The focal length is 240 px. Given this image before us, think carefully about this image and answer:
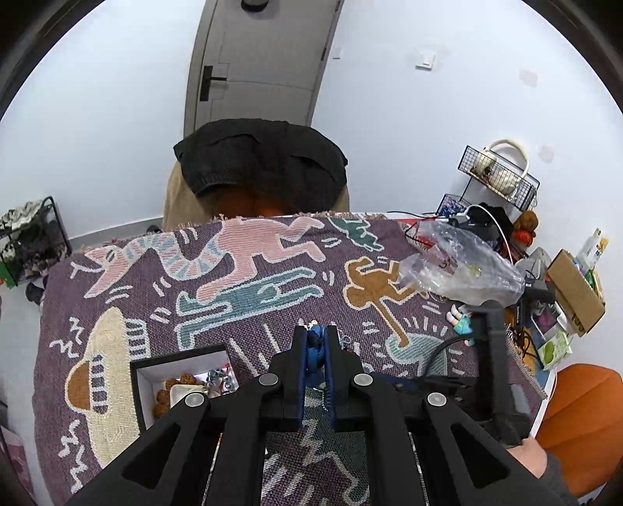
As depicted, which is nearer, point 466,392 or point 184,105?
point 466,392

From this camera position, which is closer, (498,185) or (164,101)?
(498,185)

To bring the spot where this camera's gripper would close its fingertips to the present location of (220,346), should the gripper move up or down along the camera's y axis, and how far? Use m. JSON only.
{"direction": "down", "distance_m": 0.038}

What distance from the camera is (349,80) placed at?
108.8 cm

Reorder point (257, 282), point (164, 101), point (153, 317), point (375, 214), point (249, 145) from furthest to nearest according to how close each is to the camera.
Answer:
1. point (164, 101)
2. point (375, 214)
3. point (249, 145)
4. point (257, 282)
5. point (153, 317)

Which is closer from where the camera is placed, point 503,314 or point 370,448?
point 370,448

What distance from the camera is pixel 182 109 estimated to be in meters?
1.03

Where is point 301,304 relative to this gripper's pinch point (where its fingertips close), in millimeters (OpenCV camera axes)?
(-18, 14, 211)

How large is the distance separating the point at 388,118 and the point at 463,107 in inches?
16.30

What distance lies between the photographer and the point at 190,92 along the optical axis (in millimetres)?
973

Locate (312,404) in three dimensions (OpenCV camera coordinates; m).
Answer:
(-0.002, 0.148, 0.237)

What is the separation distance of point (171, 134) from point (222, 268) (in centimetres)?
133.2

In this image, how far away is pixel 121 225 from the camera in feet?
4.18

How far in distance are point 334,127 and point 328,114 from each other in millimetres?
125

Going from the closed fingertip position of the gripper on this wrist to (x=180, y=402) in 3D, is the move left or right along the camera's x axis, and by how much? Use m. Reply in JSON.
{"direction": "left", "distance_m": 0.044}

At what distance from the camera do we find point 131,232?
4.419ft

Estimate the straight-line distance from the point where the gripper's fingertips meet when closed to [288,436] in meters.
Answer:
0.16

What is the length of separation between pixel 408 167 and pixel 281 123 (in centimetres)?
63.5

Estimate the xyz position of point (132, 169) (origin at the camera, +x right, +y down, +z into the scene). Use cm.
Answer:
(-115.0, -64.2, 109.4)

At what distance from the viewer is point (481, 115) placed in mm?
580

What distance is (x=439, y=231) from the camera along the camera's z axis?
46.2cm

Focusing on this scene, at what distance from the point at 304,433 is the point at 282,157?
0.60 m

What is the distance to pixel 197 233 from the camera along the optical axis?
1.219 feet

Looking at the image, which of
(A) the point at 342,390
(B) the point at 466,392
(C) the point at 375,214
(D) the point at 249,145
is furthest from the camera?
(C) the point at 375,214

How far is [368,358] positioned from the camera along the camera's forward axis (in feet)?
0.98

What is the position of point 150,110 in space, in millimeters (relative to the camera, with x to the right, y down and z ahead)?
(-952, -935, 916)

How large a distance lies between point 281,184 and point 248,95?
1.10 meters
